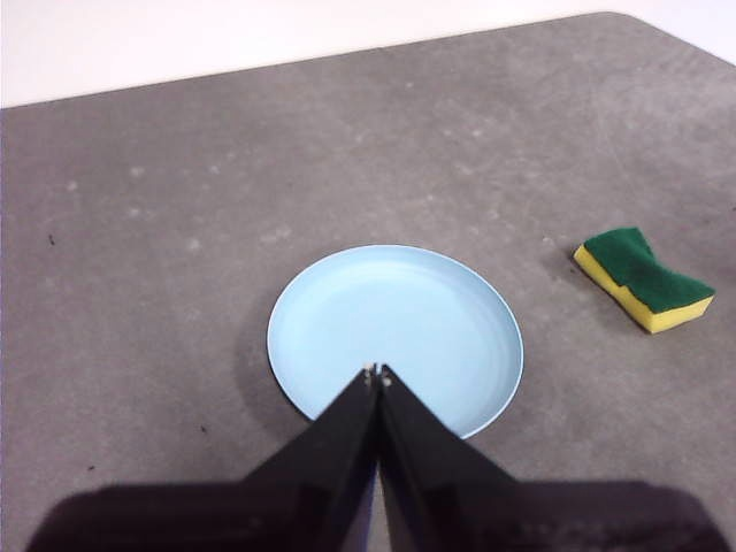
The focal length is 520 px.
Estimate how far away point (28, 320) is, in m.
0.432
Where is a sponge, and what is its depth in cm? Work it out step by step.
Pixel: (642, 278)
Opposite edges: (620, 306), (657, 259)
Apparent size = sqrt((657 - 620)^2 + (306 - 259)^2) = 60 px
True size ≈ 5.5 cm
Distance = focal length * true size / apparent size = 520 * 5.5 / 60 = 47.7 cm
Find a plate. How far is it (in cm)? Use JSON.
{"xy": [397, 331], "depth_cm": 44.3}
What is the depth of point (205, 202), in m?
0.555
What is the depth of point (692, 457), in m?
0.387
